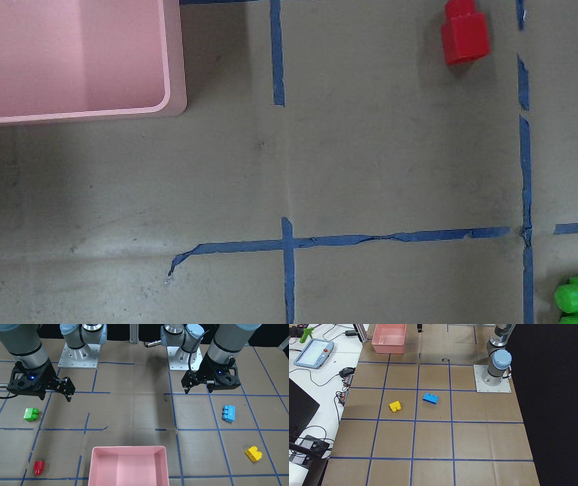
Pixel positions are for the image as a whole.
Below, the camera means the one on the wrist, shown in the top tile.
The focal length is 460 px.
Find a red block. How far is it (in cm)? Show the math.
Location: (464, 31)
Opposite edges: (441, 32), (486, 25)
Apparent size = sqrt((486 - 441)**2 + (32 - 25)**2) = 46 px
True size ~ 4.0 cm
Distance = focal length * true size / apparent size = 460 * 4.0 / 46 = 40.0 cm
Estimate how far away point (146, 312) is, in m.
0.451
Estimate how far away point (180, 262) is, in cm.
44.8
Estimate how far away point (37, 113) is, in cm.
43.3
